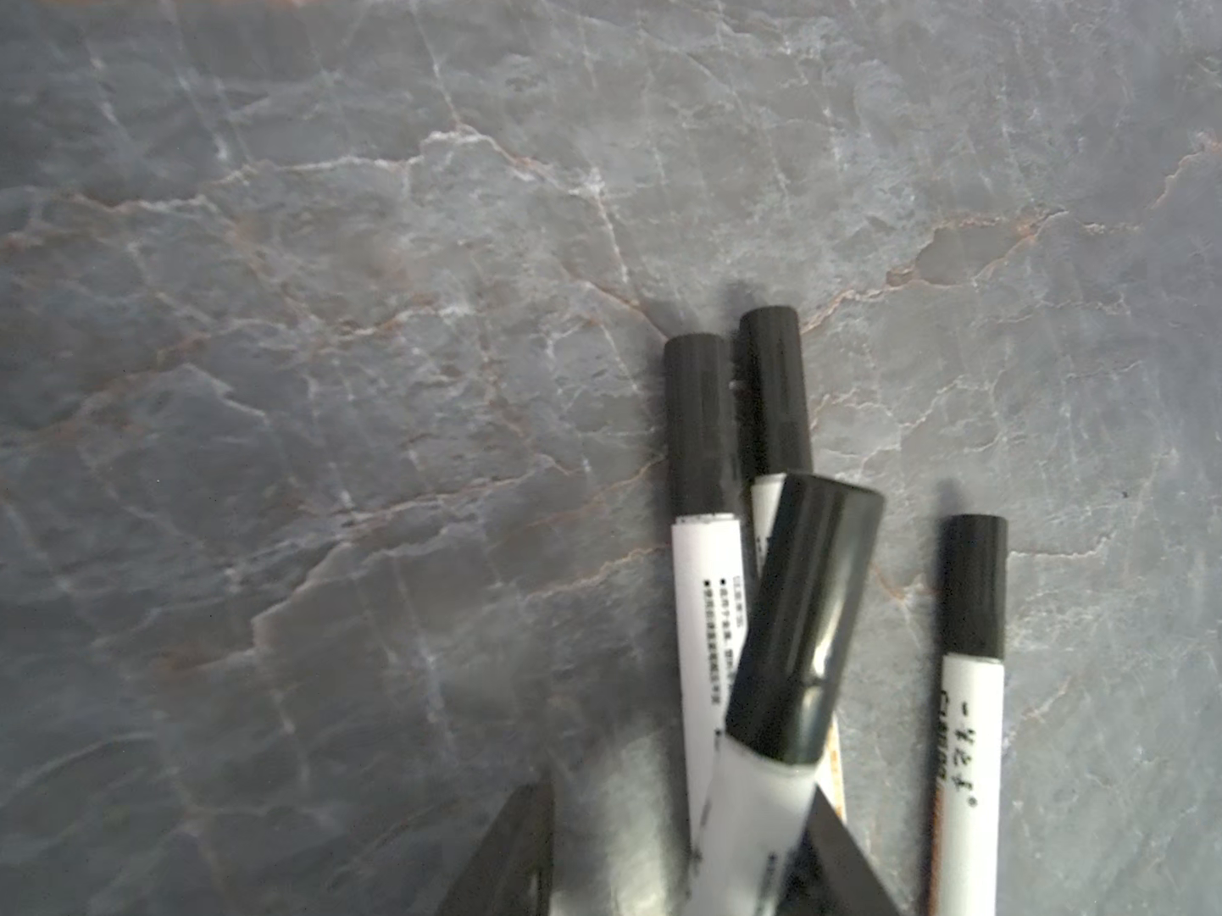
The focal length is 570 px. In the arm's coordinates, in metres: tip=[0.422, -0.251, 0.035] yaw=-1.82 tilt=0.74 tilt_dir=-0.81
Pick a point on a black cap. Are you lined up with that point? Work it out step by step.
Black cap: at (777, 717)
Spot straight below the gripper: (651, 822)
Offset right in the picture ~ 0.003 m
Offset up in the picture ~ 0.021 m
Picture right, in the arm's axes = (cos(yaw), sin(yaw)) = (cos(-1.82), sin(-1.82)) = (-0.247, -0.969)
Picture up, in the arm's axes = (-sin(yaw), cos(yaw)) = (0.969, -0.247)
Move = offset right * picture right + offset up * picture up = 0.003 * (-0.247, -0.969) + 0.021 * (0.969, -0.247) = (0.020, -0.008) m
Target = tip + move = (0.422, -0.251) + (0.020, -0.008) = (0.442, -0.259) m
Distance to move = sqrt(0.020**2 + (-0.008)**2) = 0.022 m
Lined up (within 0.02 m)? 0.022 >= 0.02, so no
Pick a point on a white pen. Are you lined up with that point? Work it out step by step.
White pen: at (975, 547)
Spot straight below the gripper: (651, 822)
Offset right in the picture ~ 0.095 m
Offset up in the picture ~ 0.045 m
Picture right, in the arm's axes = (cos(yaw), sin(yaw)) = (cos(-1.82), sin(-1.82)) = (-0.247, -0.969)
Picture up, in the arm's axes = (-sin(yaw), cos(yaw)) = (0.969, -0.247)
Move = offset right * picture right + offset up * picture up = 0.095 * (-0.247, -0.969) + 0.045 * (0.969, -0.247) = (0.020, -0.103) m
Target = tip + move = (0.422, -0.251) + (0.020, -0.103) = (0.442, -0.354) m
Distance to move = sqrt(0.020**2 + (-0.103)**2) = 0.105 m
Lined up (within 0.02 m)? 0.105 >= 0.02, so no
